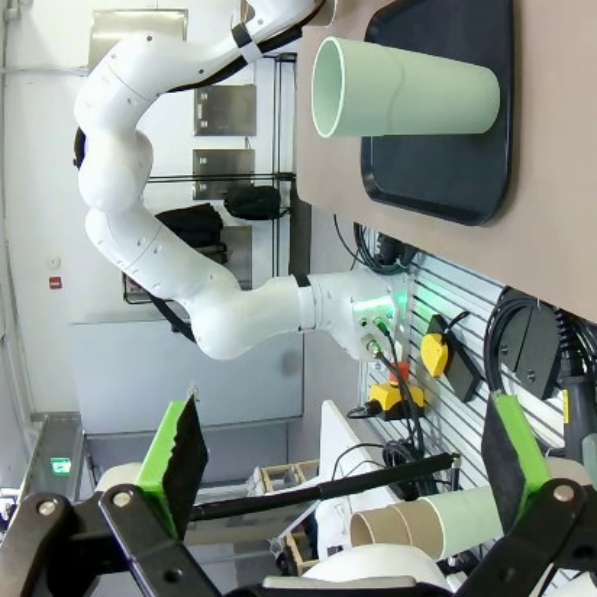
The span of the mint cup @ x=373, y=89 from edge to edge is 7.3 cm.
